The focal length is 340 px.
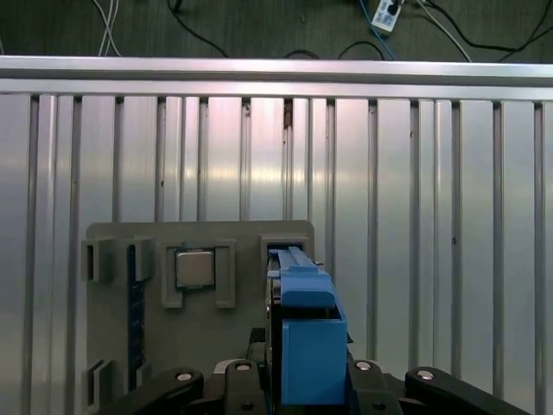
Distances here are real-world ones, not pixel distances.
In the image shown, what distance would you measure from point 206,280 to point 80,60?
0.240 m

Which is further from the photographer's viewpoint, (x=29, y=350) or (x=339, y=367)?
(x=29, y=350)

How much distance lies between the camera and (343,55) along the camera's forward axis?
46.59 inches

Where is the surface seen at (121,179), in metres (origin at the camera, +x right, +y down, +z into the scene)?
(-0.145, -0.030, 0.323)

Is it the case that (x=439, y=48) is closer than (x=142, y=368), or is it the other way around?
(x=142, y=368)

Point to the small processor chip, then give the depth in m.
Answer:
(195,269), 0.302 m

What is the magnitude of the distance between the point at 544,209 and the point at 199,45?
115.2 centimetres

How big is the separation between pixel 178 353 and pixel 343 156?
9.30 inches

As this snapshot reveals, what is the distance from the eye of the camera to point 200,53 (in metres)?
1.177

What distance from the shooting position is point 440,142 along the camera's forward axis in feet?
1.067

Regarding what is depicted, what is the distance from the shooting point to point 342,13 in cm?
118.5

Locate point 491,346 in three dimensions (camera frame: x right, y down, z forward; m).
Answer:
(0.204, 0.127, 0.319)

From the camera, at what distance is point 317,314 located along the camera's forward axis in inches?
4.64

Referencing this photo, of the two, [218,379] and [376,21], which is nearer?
[218,379]

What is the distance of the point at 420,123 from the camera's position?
0.326 m

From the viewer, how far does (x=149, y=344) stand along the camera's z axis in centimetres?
31.0

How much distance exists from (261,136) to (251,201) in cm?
6.3

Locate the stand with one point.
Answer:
[112,238]

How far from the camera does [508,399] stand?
31.8 cm
